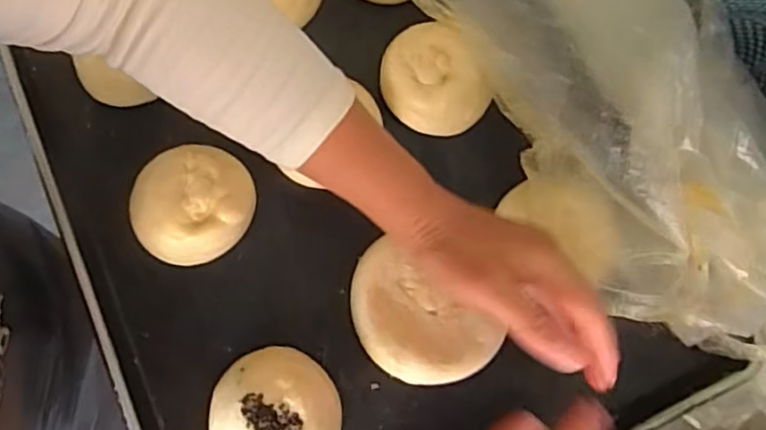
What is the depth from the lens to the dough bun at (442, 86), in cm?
46.6
